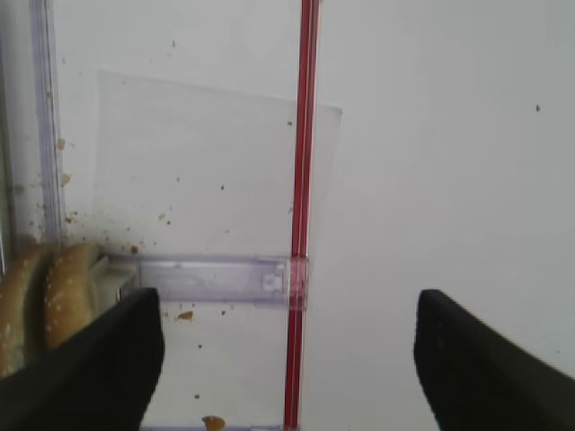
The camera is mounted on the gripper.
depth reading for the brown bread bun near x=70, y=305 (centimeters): 22
